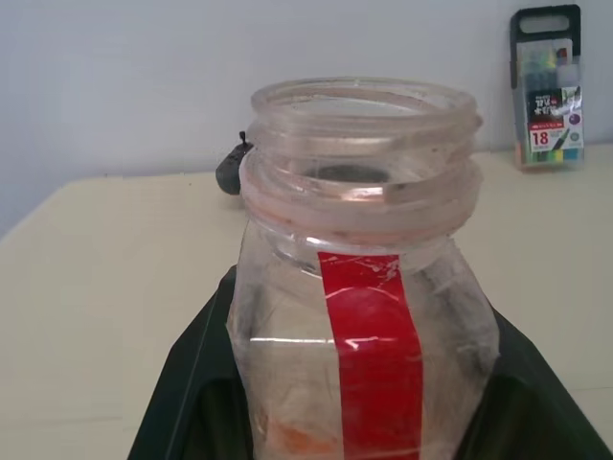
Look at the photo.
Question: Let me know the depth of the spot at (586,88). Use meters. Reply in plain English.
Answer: The spot at (586,88) lies at roughly 0.524 meters from the camera.

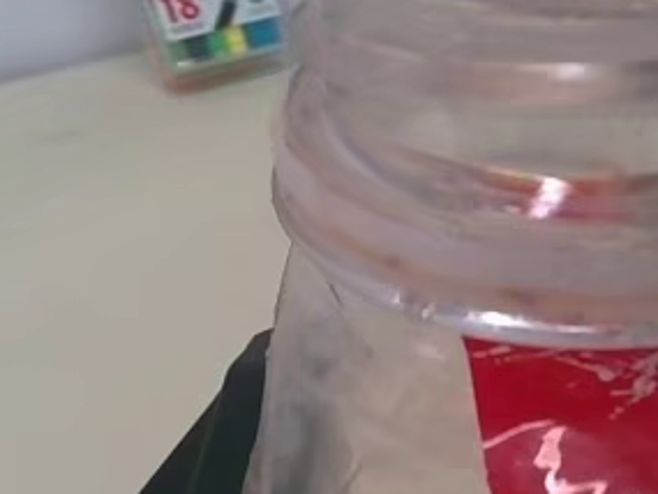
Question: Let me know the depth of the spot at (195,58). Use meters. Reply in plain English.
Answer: The spot at (195,58) lies at roughly 0.488 meters from the camera.

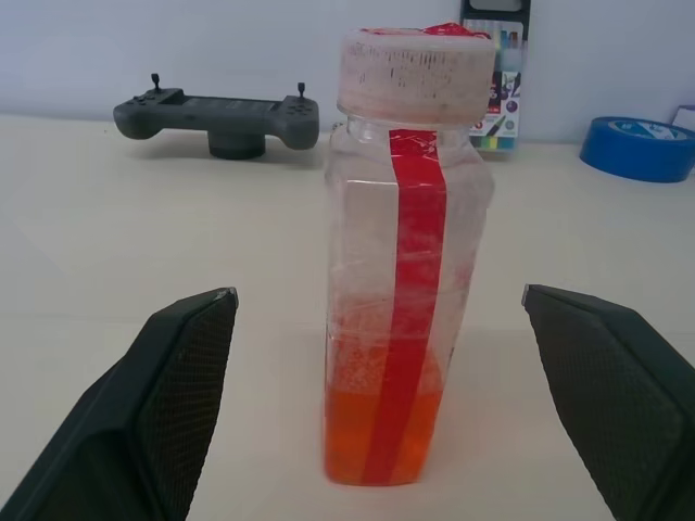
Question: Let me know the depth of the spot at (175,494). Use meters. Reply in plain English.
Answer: The spot at (175,494) lies at roughly 0.067 meters from the camera.

